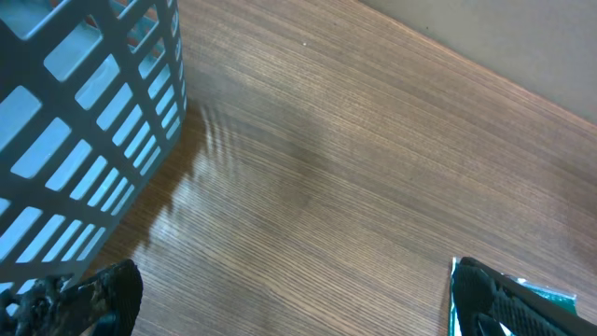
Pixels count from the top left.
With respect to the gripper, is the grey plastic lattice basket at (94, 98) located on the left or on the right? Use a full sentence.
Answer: To grasp the grey plastic lattice basket at (94, 98), the jaws have to slide left.
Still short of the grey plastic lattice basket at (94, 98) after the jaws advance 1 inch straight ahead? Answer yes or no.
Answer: Yes.
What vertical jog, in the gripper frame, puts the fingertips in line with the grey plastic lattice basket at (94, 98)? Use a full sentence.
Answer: The up/down offset of the grey plastic lattice basket at (94, 98) from the tool axis, in the gripper's frame, is 3.9 cm up.
